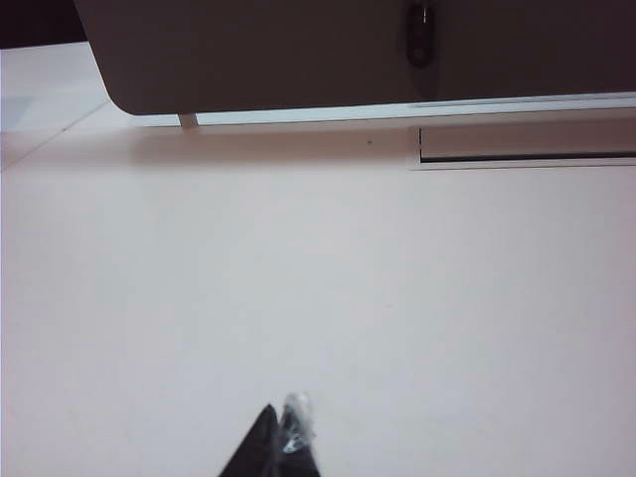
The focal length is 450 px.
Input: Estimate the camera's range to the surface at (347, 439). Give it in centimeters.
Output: 23.0
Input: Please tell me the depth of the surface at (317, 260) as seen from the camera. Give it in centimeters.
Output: 35.5
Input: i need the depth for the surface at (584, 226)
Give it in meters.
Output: 0.358
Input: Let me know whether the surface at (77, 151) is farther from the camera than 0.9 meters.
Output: no
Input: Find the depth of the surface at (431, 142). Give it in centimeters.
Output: 51.4
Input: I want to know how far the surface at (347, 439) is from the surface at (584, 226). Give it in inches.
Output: 10.1
